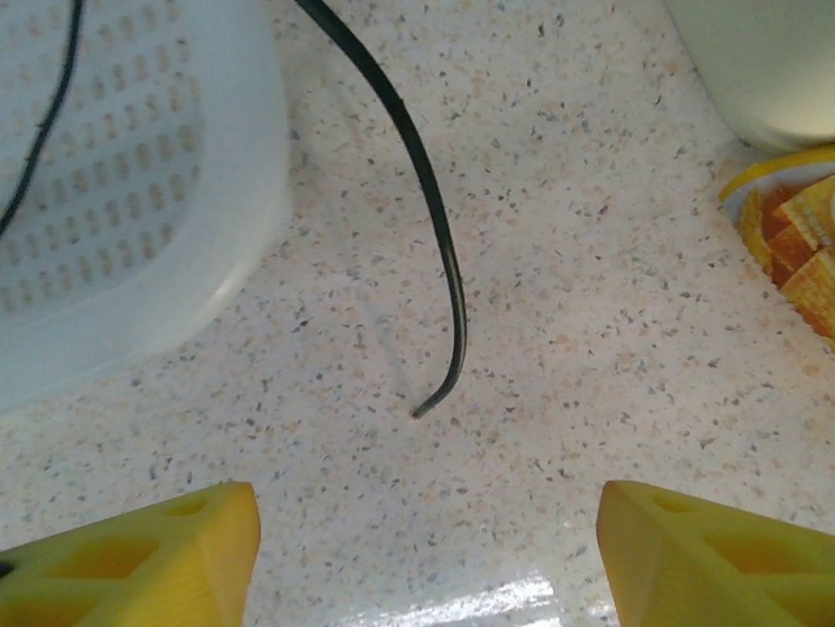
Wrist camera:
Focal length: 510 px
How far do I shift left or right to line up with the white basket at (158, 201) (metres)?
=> 0.103 left
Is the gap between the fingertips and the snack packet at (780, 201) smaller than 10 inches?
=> yes
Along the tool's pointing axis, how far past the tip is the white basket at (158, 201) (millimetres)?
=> 127
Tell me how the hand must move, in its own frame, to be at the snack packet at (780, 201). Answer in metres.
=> 0.102 right, then 0.038 up, then 0.077 forward
